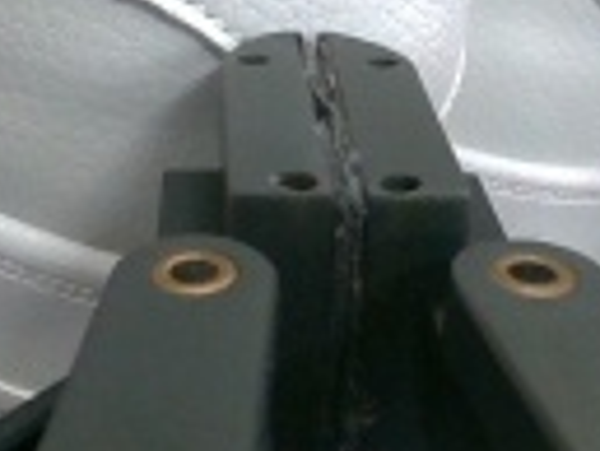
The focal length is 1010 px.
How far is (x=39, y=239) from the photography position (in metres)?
0.129

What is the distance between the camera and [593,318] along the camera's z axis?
0.243 ft

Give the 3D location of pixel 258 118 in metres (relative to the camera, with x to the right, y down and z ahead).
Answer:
(-0.004, -0.010, 0.096)

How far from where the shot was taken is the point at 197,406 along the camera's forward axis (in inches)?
2.49

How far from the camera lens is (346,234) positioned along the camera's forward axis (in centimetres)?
8.7

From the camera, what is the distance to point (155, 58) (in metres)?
0.117

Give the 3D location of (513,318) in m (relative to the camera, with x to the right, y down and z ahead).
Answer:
(0.015, 0.006, 0.073)

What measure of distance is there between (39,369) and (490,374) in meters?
0.082

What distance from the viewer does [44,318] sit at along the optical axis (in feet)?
0.437

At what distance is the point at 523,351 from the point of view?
0.230 feet

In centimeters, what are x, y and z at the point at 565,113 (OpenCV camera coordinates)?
(4.2, -1.8, 16.2)

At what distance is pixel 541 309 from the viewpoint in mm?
75

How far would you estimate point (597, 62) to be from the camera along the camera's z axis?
0.160 metres
